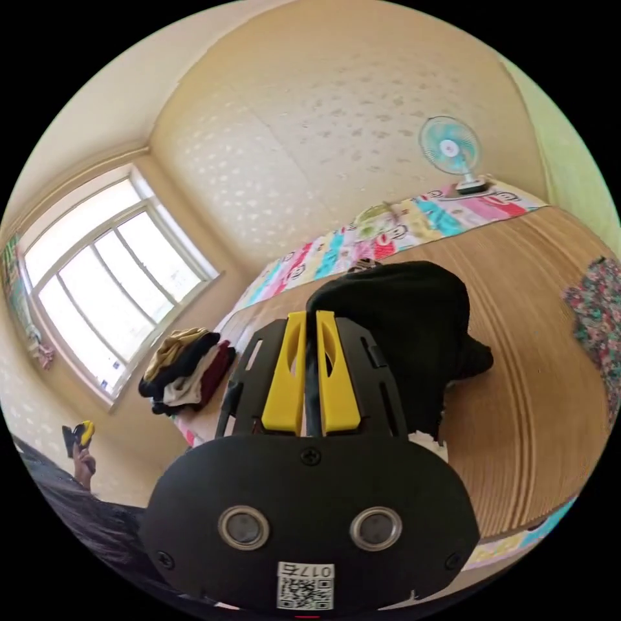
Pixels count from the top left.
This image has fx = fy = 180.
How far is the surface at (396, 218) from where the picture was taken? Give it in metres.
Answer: It's 0.955 metres away.
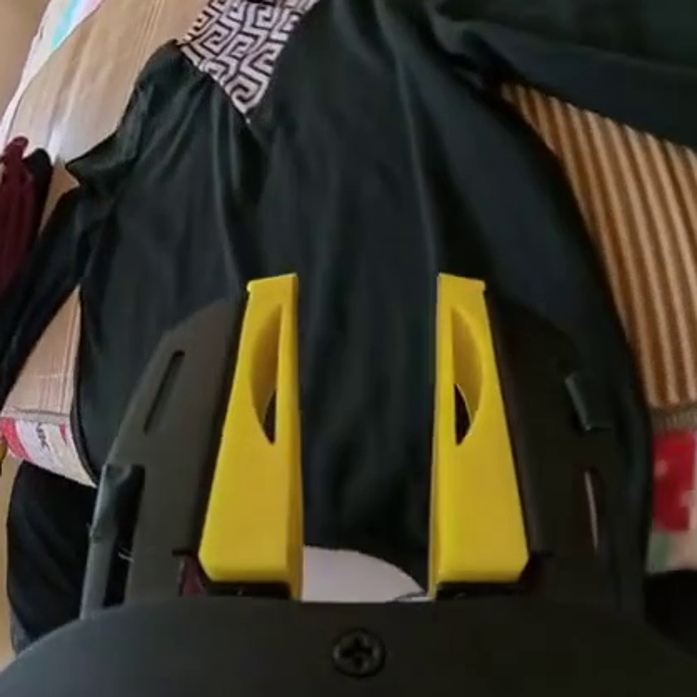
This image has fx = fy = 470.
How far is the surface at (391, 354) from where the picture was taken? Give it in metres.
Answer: It's 0.238 metres away.
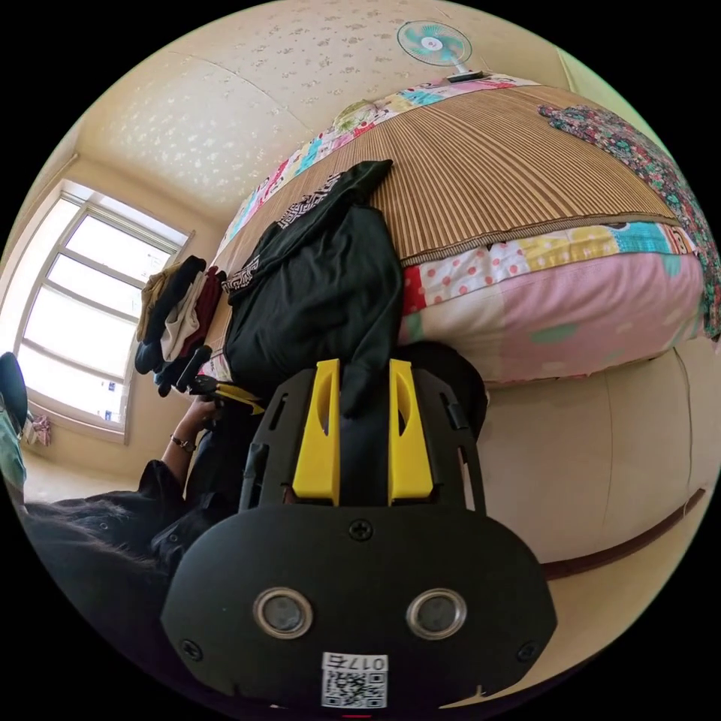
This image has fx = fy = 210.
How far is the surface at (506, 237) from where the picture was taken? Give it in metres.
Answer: It's 0.175 metres away.
